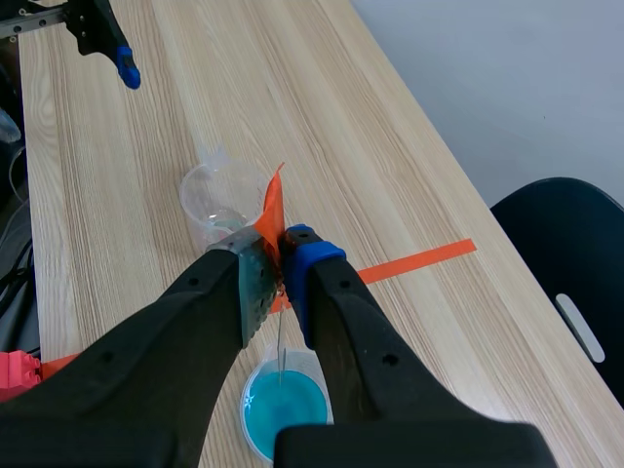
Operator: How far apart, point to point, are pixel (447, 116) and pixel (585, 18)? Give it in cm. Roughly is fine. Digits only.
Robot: 35
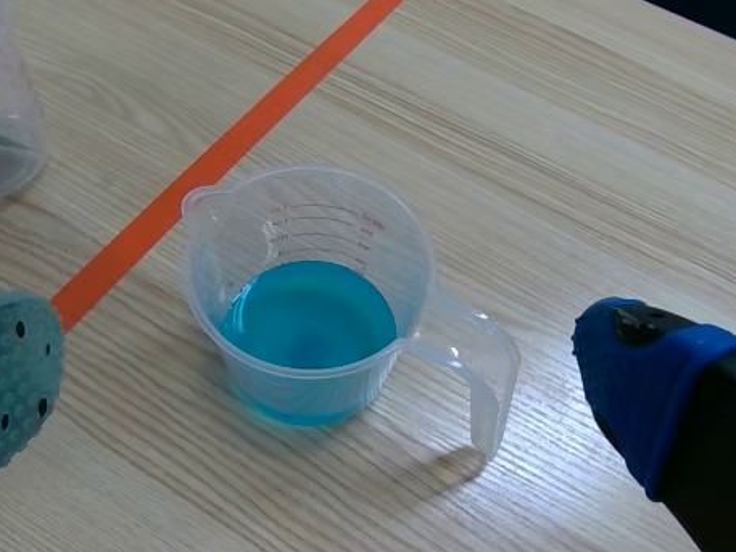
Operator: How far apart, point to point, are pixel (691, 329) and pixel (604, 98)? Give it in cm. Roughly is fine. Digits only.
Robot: 39
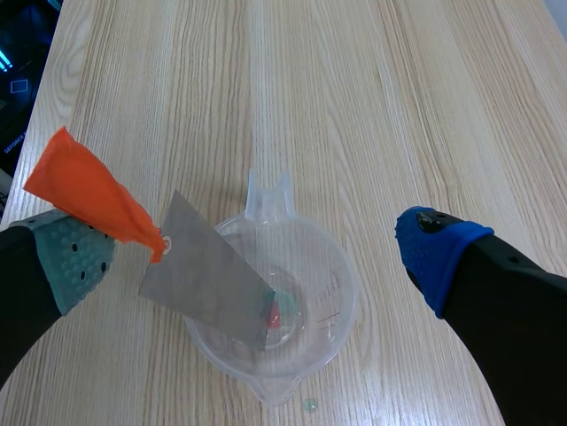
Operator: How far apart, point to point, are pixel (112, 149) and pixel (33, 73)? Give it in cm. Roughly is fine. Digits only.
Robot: 84
